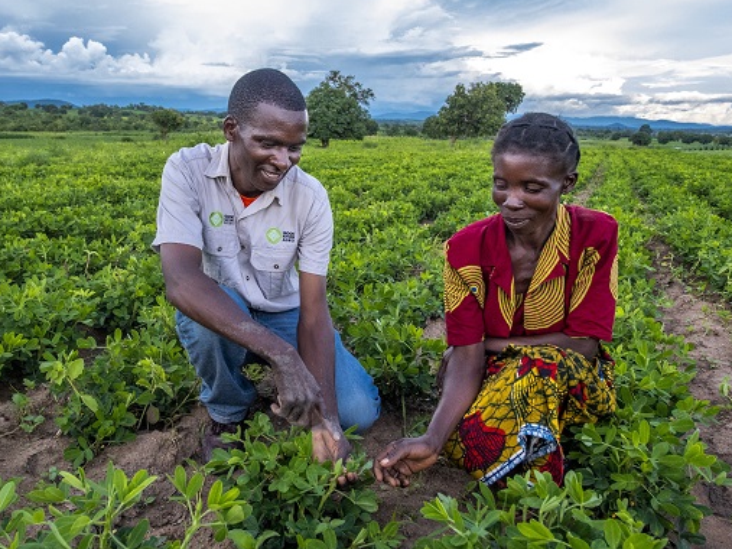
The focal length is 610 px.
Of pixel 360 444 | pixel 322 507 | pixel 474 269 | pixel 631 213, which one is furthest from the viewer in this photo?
pixel 631 213

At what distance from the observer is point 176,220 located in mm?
2693

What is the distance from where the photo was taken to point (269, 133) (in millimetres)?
2496

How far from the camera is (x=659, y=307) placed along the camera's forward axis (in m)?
5.43

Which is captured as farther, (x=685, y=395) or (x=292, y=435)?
(x=685, y=395)

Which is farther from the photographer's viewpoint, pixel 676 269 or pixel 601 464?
pixel 676 269

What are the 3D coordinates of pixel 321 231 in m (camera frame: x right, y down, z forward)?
(-0.21, -0.20, 2.92)

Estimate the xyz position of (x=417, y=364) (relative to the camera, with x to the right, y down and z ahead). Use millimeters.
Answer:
(279, 481, 3265)

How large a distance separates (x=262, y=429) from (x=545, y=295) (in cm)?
128

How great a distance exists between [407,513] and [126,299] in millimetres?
2811

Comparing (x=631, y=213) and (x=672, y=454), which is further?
(x=631, y=213)

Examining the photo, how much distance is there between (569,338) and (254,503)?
1.42 meters

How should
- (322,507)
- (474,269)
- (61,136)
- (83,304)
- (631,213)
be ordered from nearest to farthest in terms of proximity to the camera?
(322,507)
(474,269)
(83,304)
(631,213)
(61,136)

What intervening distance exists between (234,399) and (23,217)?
5444 mm

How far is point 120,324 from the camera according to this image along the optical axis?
4467 mm

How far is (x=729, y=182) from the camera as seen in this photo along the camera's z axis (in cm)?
1468

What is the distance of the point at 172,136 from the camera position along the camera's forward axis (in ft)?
144

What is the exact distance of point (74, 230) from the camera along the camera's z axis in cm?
723

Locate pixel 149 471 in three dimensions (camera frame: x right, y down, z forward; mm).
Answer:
(-981, 893, 2822)

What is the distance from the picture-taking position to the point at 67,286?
178 inches

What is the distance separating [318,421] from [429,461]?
43 centimetres

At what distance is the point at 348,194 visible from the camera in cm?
1101

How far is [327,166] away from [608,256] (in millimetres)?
16918
